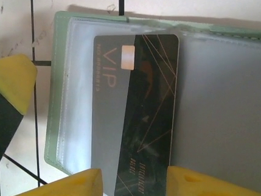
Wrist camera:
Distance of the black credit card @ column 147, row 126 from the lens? I'd say 4.4 inches.
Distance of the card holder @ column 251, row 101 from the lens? I'd say 3.3 inches.
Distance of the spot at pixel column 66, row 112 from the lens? I'd say 6.5 inches.
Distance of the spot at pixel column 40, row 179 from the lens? I'd say 8.2 inches.
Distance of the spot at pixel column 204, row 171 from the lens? I'd say 3.8 inches.
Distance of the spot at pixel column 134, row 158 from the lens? I'd say 4.7 inches.
